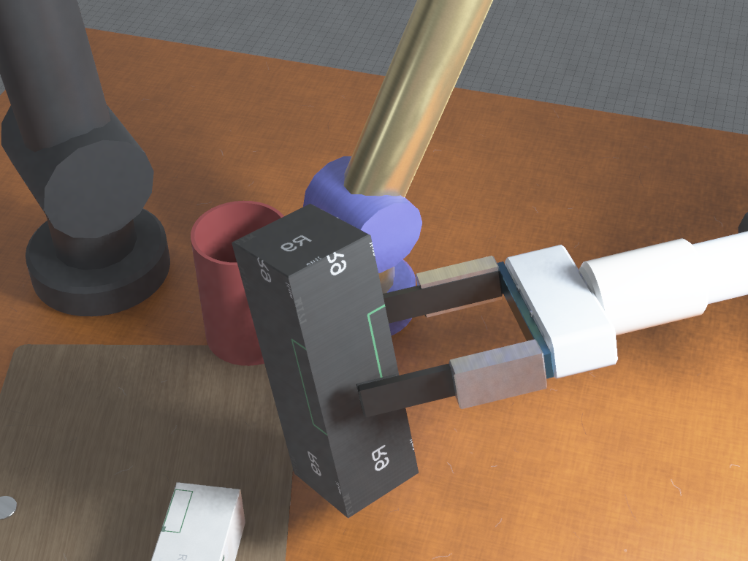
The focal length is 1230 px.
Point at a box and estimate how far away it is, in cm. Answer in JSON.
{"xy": [326, 353], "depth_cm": 77.8}
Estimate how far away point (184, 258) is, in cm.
111.5
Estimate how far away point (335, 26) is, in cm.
265.5
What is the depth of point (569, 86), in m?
2.477
